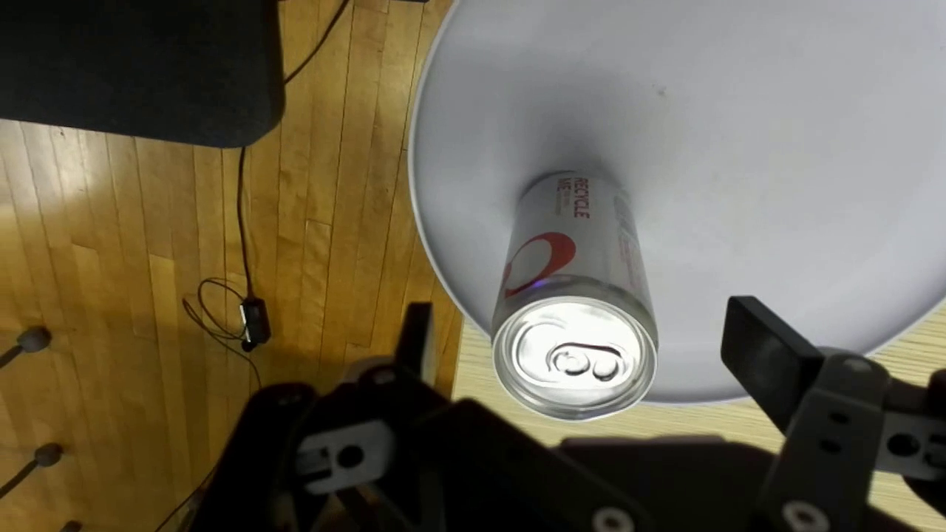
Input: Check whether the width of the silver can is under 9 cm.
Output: Yes.
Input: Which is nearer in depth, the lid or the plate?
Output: The lid.
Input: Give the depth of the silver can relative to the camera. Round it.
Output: 18 cm.
